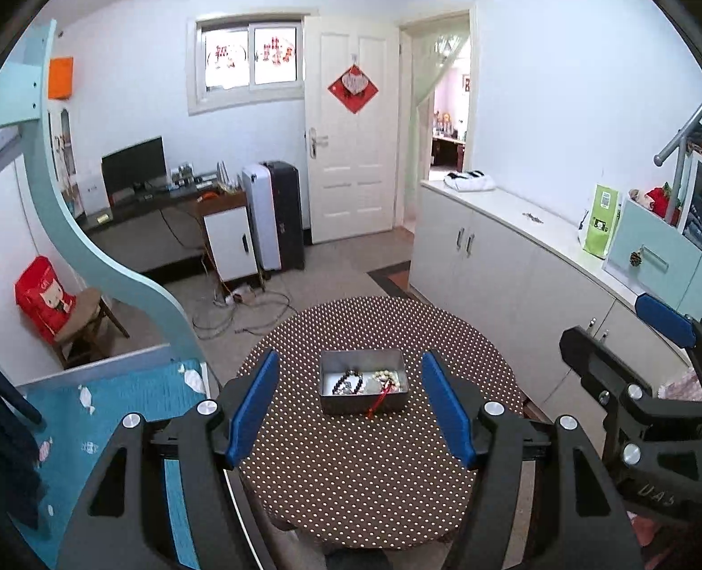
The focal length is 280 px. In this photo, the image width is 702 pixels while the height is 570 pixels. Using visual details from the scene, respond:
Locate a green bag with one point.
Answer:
(600, 221)

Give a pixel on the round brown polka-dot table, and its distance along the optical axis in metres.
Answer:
[364, 480], 0.330 metres

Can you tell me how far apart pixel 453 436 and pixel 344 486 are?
35.1 centimetres

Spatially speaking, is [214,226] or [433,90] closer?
[214,226]

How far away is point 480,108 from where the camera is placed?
129.3 cm

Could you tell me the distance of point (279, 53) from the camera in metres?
1.493

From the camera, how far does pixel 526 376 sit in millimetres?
1012

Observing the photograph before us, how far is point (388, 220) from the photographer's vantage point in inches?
100.37

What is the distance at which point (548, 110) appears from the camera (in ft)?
2.977

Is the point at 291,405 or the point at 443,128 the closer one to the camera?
the point at 291,405

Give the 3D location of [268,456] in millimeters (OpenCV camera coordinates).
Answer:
(-129, 268, 357)

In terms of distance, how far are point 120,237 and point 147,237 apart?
0.829 ft

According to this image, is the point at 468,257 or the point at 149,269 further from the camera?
the point at 149,269

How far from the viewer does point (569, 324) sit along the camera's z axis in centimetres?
78.1

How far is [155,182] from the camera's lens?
4.845ft

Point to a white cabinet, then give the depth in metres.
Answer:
(507, 263), 1.012 metres

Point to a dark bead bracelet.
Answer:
(346, 381)

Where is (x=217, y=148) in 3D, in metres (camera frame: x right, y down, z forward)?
(-0.952, -0.979, 1.636)

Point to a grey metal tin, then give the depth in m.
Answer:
(346, 358), 0.473 m

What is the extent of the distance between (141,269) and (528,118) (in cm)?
286.2

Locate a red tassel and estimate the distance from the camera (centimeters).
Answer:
[380,399], 39.0 centimeters

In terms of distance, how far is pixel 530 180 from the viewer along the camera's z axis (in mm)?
1192

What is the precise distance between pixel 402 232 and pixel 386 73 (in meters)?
1.485
